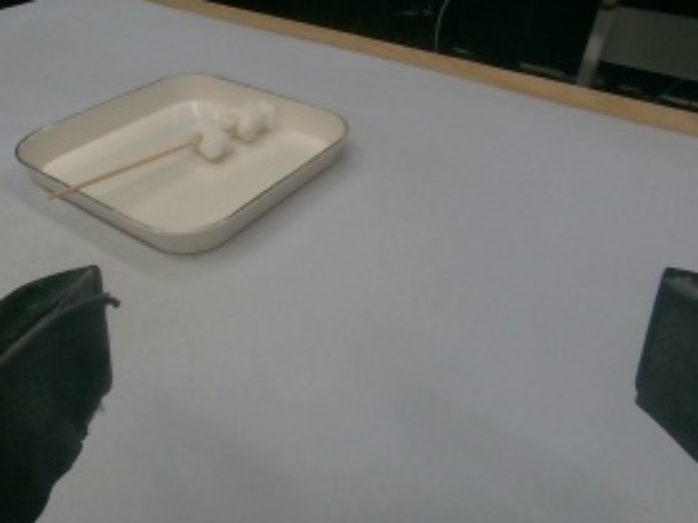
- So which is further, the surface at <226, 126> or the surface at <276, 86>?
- The surface at <276, 86>
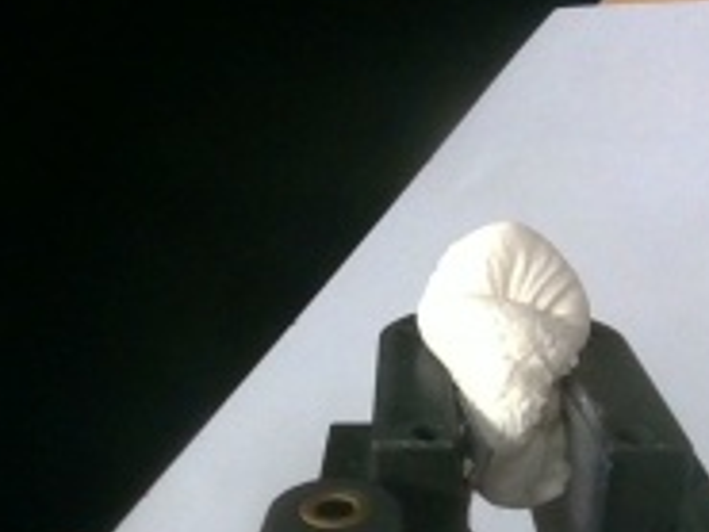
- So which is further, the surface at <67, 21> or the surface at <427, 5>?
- The surface at <427, 5>
